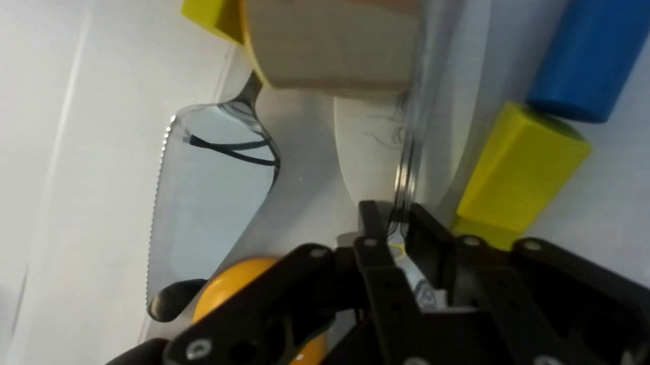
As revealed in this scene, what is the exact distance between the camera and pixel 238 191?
0.182 meters

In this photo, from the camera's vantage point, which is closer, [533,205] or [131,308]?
[533,205]

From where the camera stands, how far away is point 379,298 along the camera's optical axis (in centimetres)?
9.3

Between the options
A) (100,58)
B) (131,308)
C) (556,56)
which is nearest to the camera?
(556,56)

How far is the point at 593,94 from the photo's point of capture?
0.146 m

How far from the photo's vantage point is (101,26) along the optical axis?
0.566 feet

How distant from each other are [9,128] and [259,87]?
4.83 inches

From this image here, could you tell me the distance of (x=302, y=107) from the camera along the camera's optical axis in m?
0.177

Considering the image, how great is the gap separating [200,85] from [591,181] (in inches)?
7.63

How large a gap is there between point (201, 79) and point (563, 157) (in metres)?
0.164

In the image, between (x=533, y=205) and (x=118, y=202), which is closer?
(x=533, y=205)

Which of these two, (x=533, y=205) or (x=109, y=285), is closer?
(x=533, y=205)

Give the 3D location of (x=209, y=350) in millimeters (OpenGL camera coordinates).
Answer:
(-26, -37, -83)

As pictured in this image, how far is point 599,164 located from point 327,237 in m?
0.136

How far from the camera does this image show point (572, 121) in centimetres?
17.5

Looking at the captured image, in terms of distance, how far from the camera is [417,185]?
16.6 cm

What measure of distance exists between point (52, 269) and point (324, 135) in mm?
156

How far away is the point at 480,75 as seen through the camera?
161 mm

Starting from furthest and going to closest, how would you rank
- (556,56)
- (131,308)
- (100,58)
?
(131,308) > (100,58) > (556,56)

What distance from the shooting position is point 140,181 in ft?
0.606

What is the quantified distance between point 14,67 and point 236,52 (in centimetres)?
10.5

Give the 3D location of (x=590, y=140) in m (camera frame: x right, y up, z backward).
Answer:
(0.125, 0.021, -0.177)

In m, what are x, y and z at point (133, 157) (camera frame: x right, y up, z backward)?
(-0.095, 0.013, -0.183)
